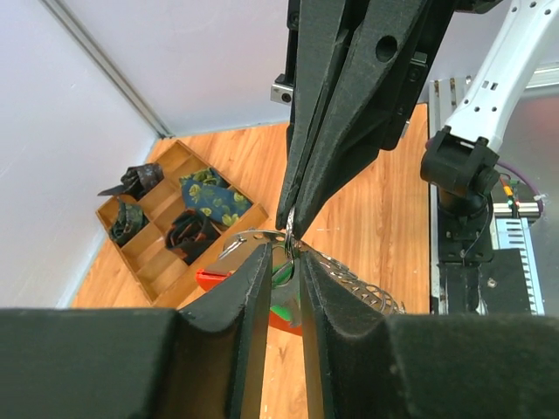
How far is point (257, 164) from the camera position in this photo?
2.485 feet

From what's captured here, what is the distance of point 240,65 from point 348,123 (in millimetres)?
704

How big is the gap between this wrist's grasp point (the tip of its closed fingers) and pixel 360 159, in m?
0.067

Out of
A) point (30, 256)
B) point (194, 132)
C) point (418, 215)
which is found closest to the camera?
point (418, 215)

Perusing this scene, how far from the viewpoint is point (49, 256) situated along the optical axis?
0.707 m

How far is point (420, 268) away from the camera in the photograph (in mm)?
504

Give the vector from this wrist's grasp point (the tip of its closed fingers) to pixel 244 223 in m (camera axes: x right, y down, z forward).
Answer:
(-0.074, 0.002, 0.477)

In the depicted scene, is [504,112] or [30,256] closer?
[504,112]

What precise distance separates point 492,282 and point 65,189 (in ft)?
2.715

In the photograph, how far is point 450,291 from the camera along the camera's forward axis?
0.474 metres

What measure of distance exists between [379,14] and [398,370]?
0.133m

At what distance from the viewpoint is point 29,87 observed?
2.228 ft

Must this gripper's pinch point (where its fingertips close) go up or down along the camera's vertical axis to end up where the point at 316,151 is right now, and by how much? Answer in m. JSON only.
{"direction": "up", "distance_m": 0.043}

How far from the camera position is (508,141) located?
1.872 feet

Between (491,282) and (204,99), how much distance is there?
0.741 meters

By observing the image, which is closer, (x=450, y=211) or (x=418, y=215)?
(x=450, y=211)

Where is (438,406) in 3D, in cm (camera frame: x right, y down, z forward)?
(1.3, 1.7, 3.0)

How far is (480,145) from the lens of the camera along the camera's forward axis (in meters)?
0.404

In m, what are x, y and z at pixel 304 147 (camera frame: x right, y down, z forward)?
(0.008, -0.026, 0.137)

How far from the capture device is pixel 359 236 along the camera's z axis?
0.571m

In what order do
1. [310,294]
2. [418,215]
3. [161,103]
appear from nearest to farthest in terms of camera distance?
[310,294]
[418,215]
[161,103]

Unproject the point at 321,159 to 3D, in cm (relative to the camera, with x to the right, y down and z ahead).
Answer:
(1.5, -2.1, 13.6)

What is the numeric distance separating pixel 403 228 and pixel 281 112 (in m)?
0.457

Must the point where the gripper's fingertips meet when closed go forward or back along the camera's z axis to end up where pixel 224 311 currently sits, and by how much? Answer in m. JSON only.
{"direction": "back", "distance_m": 0.070}

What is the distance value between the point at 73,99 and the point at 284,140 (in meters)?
0.485

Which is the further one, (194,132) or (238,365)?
(194,132)

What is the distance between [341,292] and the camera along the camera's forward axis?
0.310 feet
